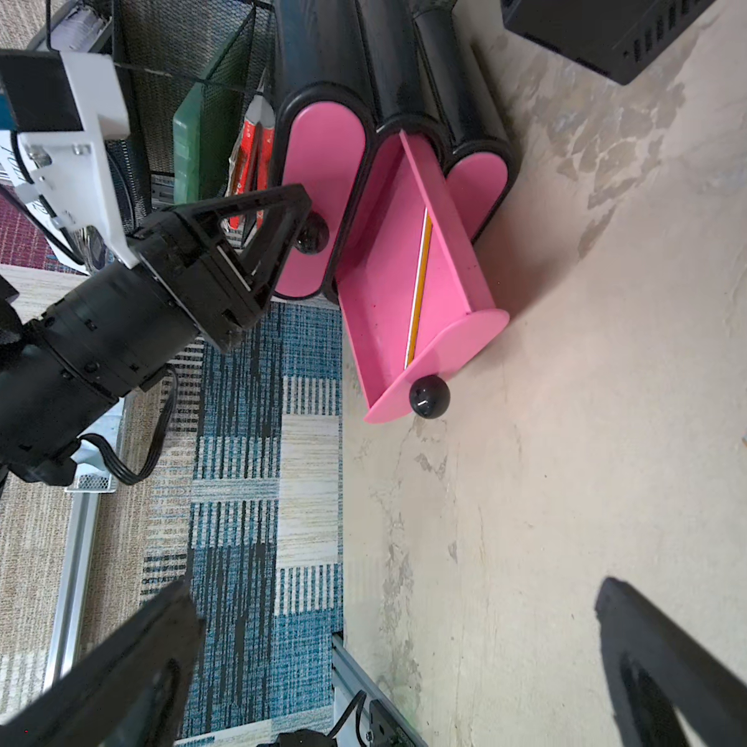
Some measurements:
The TCP must translate sideways to align with the round black knob at column 429, row 390, by 2.3 centimeters right.
The camera sees the round black knob at column 429, row 390 at a depth of 31.0 centimeters.
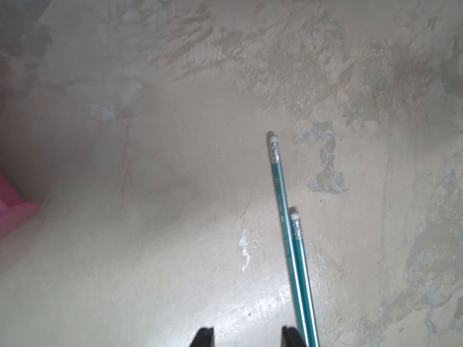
The TCP must translate sideways to align with the teal pencil at column 296, row 290, by 3.4 centimeters right.
The camera sees the teal pencil at column 296, row 290 at a depth of 19.0 centimeters.
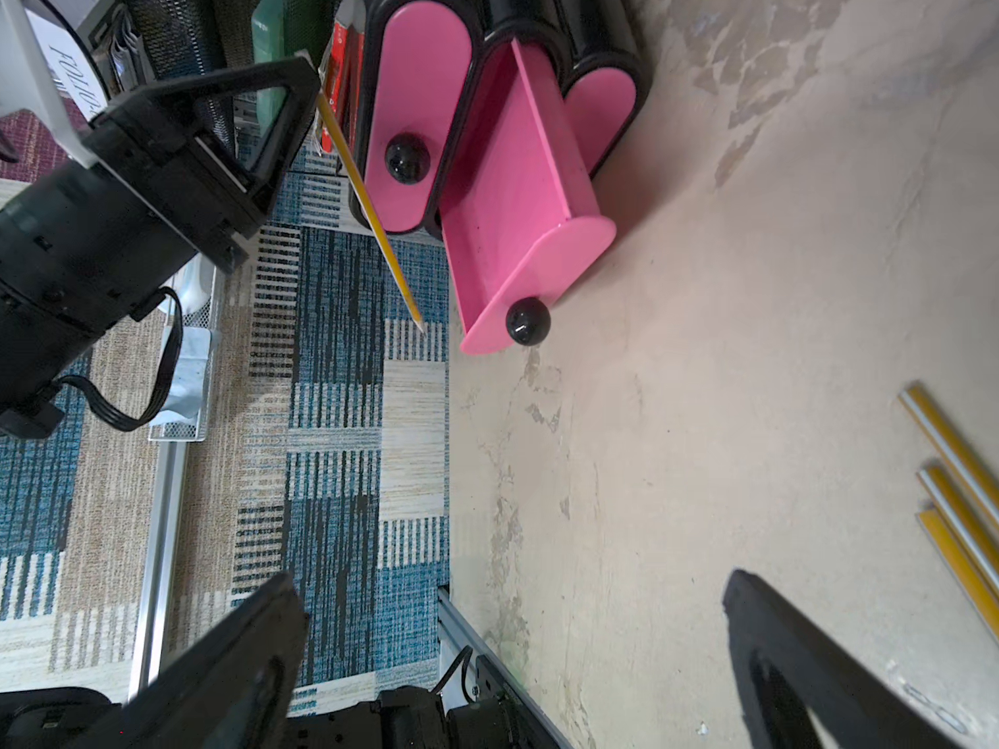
The TCP must translate sideways to align with the round black knob at column 407, row 154, by 7.3 centimeters left.
The camera sees the round black knob at column 407, row 154 at a depth of 30.3 centimeters.
